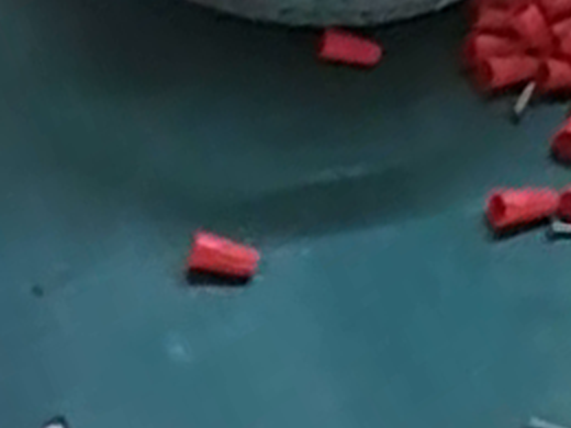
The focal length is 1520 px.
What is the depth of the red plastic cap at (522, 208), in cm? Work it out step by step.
Edge pixels: (484, 214), (559, 205)
Actual size ≈ 2.6 cm
Apparent size = √((559 - 484)² + (214 - 205)²) = 76 px
Distance from the camera = focal length · actual size / apparent size = 1520 · 2.6 / 76 = 52.0 cm
